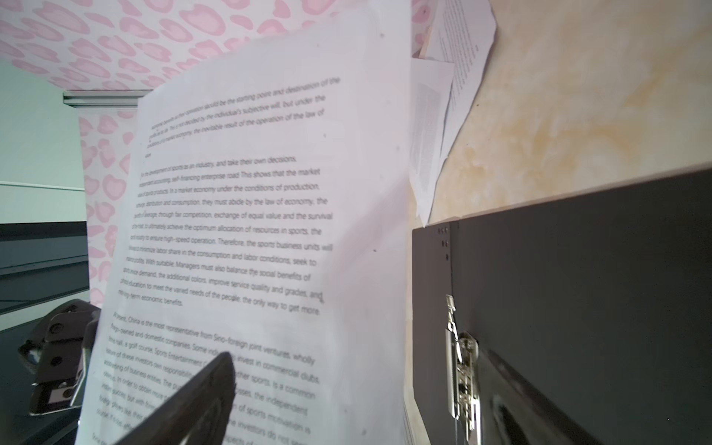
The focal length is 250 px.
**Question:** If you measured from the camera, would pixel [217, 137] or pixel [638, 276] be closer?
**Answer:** pixel [638, 276]

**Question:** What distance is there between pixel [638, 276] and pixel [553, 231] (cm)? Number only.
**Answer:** 4.4

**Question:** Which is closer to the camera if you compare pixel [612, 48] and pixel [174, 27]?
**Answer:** pixel [612, 48]

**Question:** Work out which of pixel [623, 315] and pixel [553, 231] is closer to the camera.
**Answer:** pixel [623, 315]

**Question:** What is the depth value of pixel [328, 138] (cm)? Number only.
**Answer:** 11.8

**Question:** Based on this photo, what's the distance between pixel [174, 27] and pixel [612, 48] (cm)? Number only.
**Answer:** 63.8

